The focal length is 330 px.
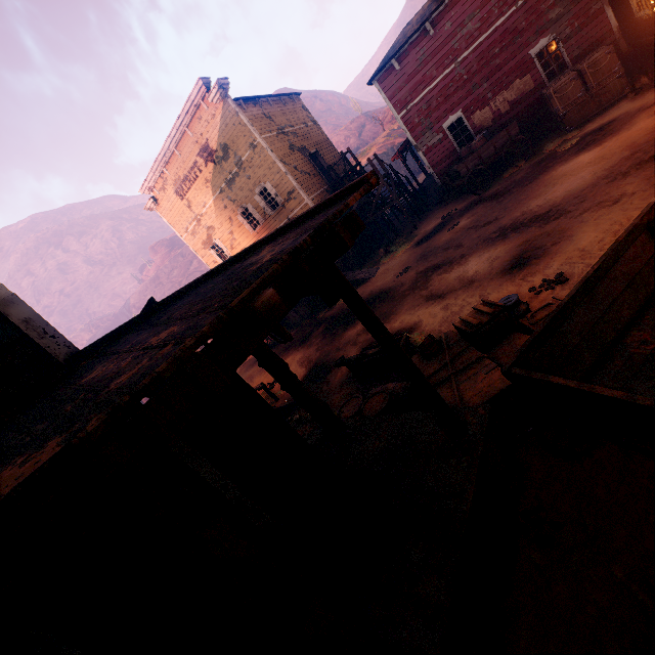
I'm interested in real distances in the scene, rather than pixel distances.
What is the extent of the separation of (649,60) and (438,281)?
12464 mm

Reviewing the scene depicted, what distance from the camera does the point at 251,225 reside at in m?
21.0

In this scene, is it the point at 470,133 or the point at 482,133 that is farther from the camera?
the point at 470,133

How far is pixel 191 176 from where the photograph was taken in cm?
2050

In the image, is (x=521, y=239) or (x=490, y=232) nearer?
(x=521, y=239)

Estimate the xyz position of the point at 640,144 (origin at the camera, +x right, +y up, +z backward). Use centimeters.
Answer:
(799, 467, -837)

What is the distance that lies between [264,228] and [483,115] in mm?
13060

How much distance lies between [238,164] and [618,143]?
55.7ft

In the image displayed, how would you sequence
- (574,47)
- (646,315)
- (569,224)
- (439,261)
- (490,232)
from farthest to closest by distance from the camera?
(574,47) > (439,261) > (490,232) > (569,224) > (646,315)

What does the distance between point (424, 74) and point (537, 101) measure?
16.9ft

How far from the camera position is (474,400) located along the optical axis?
418 centimetres

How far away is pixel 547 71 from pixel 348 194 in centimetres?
1717

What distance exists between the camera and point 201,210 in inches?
856

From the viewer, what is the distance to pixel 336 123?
78.9 meters

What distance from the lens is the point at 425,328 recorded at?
27.8 ft

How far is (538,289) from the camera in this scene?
6547 millimetres

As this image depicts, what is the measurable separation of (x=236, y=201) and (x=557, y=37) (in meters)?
16.9

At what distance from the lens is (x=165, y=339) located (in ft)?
5.96

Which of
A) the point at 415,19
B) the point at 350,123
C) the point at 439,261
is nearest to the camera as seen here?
the point at 439,261

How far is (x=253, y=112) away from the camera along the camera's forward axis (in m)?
18.1

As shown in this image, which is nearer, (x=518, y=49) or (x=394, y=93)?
(x=518, y=49)

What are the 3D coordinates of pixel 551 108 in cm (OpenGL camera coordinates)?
(935, 913, -1369)

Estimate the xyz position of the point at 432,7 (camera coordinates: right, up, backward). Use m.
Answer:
(4.49, 13.70, -14.03)
